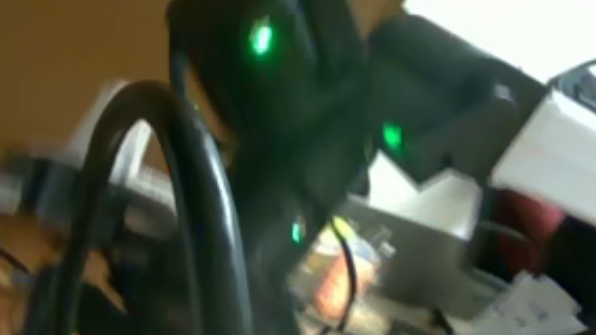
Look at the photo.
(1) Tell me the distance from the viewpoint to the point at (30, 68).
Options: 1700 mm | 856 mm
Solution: 856 mm
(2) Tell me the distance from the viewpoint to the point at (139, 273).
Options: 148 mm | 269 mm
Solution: 269 mm
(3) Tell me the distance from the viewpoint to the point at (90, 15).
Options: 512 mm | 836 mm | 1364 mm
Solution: 836 mm
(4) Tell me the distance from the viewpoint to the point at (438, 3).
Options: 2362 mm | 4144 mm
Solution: 2362 mm
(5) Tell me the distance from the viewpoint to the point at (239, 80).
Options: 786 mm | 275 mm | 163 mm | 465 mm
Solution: 275 mm
